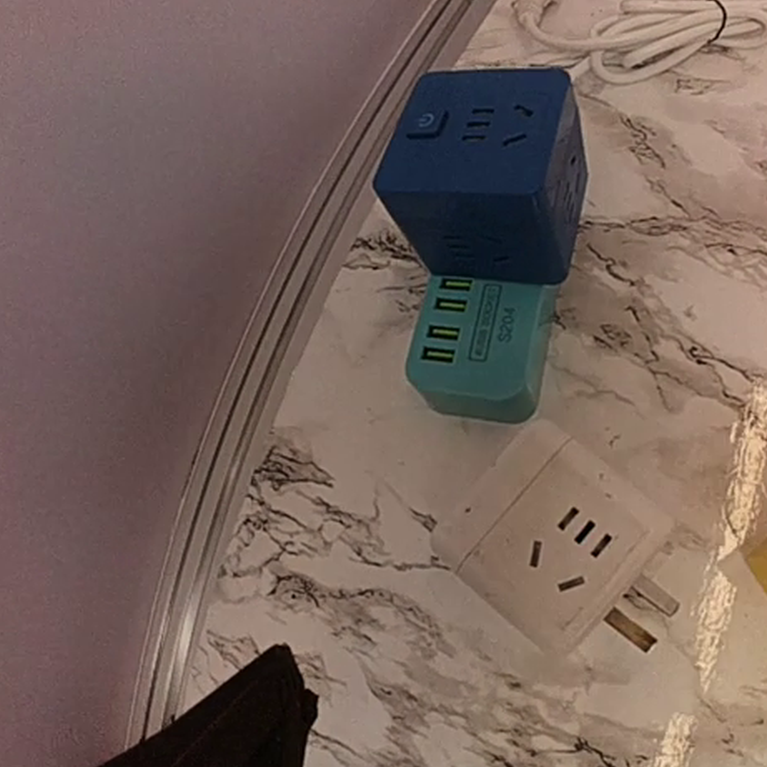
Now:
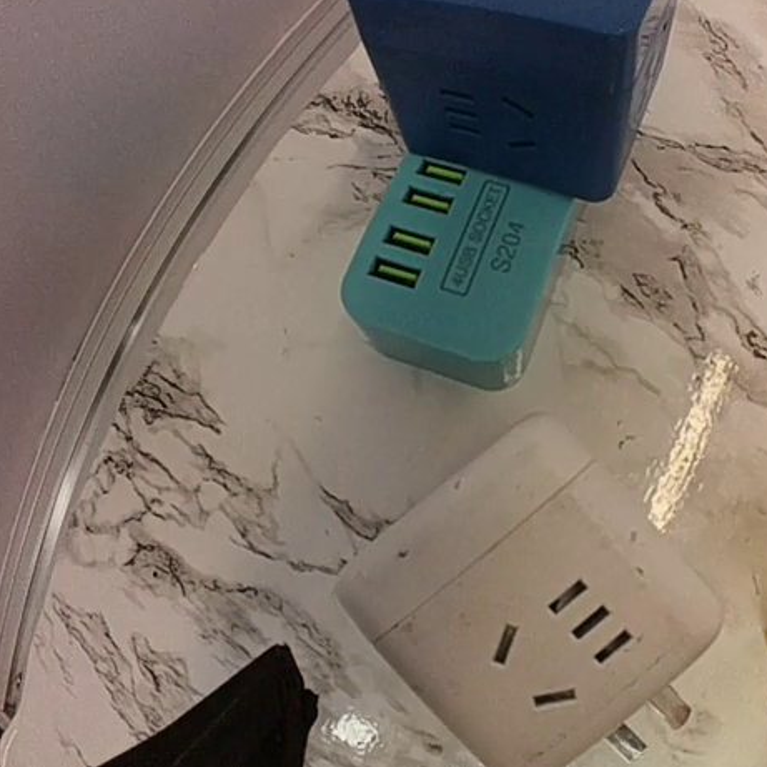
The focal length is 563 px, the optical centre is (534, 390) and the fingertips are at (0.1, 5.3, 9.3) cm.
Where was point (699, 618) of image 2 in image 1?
[653, 521]
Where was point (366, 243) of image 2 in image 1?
[416, 339]
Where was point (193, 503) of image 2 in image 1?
[318, 538]
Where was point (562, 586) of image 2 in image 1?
[563, 512]
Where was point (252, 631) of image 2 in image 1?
[372, 622]
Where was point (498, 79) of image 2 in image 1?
[475, 226]
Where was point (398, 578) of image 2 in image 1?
[466, 524]
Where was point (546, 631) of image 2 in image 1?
[559, 542]
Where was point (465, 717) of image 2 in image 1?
[519, 606]
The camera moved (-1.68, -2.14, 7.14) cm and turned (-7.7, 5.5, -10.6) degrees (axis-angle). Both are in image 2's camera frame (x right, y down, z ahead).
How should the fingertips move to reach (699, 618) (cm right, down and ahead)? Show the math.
In image 1: (653, 521)
Lens distortion: large, but it has little effect on this depth
With the camera's turn undone = (653, 521) rotated by (7.7, -5.5, 10.6) degrees = (577, 456)
Parallax in y = 456 − 618 = -162 px
Pixels from centre = 456 − 390 = 66 px
Depth = (focal length × move down − pixels from centre × move ahead) / parallax = (563 × (-2.14) − 66 × 7.14) / (-162) = (-1204.82 − 471.24) / (-162) = -1676.06 / (-162) = 10.3 cm
Right of the camera ≈ 3.3 cm
Down from the camera ≈ 4.5 cm
Offset = (right, down, depth) − fingertips = (3.3, 4.5, 10.3) − (0.1, 5.3, 9.3) = (3.2, -0.8, 1.0) cm
Would closing now pinch that exact spot? maybe
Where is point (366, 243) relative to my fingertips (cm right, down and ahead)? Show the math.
In image 1: (416, 339)
Lens distortion: too large to triangulate
Depth by eye ≈ 13.7 cm
Right of the camera ≈ -4.3 cm
Down from the camera ≈ -3.8 cm
Offset = (right, down, depth) − fingertips = (-4.3, -3.8, 13.7) − (0.1, 5.3, 9.3) = (-4.4, -9.1, 4.4) cm
Would closing now pinch that exact spot? no
